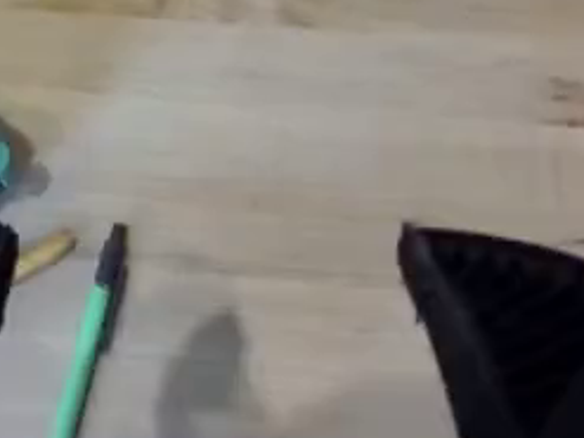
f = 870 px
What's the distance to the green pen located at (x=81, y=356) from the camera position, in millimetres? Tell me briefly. Measured from the camera, the green pen located at (x=81, y=356) is 418 millimetres away.
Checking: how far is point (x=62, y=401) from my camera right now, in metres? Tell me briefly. Seen from the camera, point (x=62, y=401) lies at a depth of 0.415 metres.
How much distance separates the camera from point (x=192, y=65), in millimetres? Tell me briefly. Point (x=192, y=65) appears at a camera distance of 460 millimetres.
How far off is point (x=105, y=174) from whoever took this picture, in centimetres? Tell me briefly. The camera sees point (x=105, y=174) at a depth of 44.6 centimetres.
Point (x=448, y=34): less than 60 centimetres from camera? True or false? True.
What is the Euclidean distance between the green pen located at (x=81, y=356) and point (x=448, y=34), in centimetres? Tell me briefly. Measured in 3D, the distance from the green pen located at (x=81, y=356) to point (x=448, y=34) is 25.2 centimetres.
